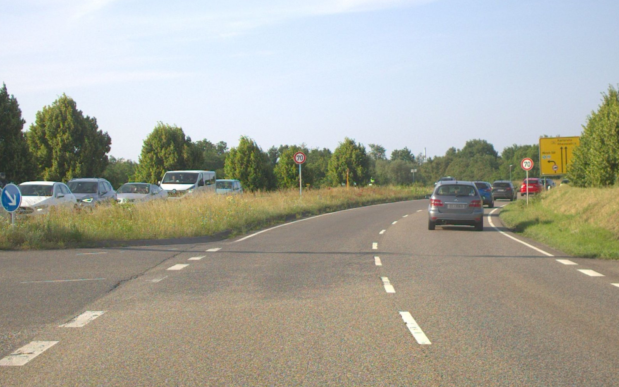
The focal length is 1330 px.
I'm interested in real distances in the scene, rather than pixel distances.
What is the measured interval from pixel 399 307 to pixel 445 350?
13.6 ft

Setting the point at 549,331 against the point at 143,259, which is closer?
the point at 549,331

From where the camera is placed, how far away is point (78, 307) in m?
15.6

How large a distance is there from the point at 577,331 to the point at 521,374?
322 cm

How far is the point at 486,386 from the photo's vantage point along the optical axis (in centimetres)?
1003

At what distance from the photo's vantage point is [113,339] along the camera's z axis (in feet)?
41.7

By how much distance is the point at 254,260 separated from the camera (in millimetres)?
25525

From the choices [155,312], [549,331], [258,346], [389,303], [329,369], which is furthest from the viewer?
[389,303]

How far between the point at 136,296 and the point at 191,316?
107 inches

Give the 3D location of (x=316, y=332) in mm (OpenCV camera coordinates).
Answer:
(69, 1401, 13445)

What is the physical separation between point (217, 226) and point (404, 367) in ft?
76.6

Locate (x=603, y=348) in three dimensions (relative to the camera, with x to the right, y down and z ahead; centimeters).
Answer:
(276, 145, 1249)

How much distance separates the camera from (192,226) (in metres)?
32.9

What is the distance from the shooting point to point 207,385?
32.6 ft

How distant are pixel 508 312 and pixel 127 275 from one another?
7548 millimetres

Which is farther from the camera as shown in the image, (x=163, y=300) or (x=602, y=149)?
(x=602, y=149)

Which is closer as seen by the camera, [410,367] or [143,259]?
[410,367]

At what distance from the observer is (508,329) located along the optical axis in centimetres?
1406

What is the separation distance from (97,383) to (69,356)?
1.46m

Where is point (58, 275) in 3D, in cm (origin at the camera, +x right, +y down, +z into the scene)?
(-398, 129, 2102)

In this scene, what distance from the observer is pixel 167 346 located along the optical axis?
40.1ft

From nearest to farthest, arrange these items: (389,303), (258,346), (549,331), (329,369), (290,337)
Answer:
1. (329,369)
2. (258,346)
3. (290,337)
4. (549,331)
5. (389,303)

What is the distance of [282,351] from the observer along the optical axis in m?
11.9
